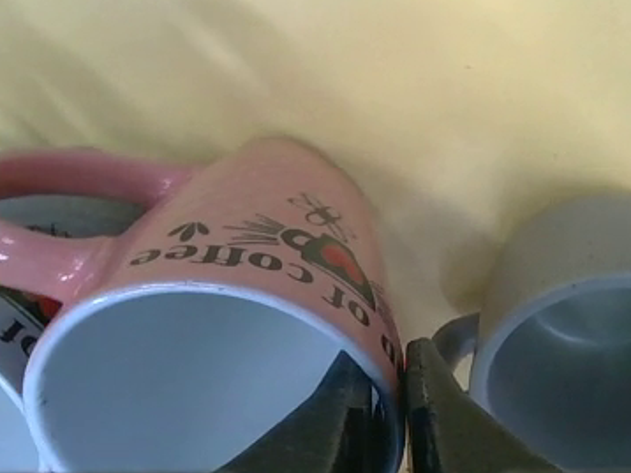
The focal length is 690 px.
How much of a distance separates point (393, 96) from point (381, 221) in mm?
39

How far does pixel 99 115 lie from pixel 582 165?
13.7 cm

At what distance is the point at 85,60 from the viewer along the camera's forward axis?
20.0cm

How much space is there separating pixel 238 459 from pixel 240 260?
0.042m

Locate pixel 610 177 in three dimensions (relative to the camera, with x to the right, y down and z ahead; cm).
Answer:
(8.0, -1.6, 18.1)

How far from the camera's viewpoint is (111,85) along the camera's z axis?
7.97 inches

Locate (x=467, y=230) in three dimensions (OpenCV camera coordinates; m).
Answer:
(0.045, -0.002, 0.200)

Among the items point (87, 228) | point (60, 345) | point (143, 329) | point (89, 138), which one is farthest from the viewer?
point (89, 138)

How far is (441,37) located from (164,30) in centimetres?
7.3

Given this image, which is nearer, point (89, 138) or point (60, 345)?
point (60, 345)

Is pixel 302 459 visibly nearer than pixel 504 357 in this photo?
Yes

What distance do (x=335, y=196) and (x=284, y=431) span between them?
8.1 centimetres

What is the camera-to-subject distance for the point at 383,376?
11.8cm

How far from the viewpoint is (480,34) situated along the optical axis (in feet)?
0.561

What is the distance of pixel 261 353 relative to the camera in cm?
17.0

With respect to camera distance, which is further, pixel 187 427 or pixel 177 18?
pixel 177 18

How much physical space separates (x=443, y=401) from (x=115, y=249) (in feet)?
0.228

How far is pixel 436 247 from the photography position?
0.205m

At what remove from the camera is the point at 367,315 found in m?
0.126

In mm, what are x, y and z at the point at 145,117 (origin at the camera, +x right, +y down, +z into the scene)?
(-48, -34, 205)

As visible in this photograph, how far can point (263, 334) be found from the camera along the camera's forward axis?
171 millimetres

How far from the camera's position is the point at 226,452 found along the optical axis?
0.157m

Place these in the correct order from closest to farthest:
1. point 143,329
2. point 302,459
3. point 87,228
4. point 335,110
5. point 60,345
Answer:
1. point 302,459
2. point 60,345
3. point 143,329
4. point 87,228
5. point 335,110
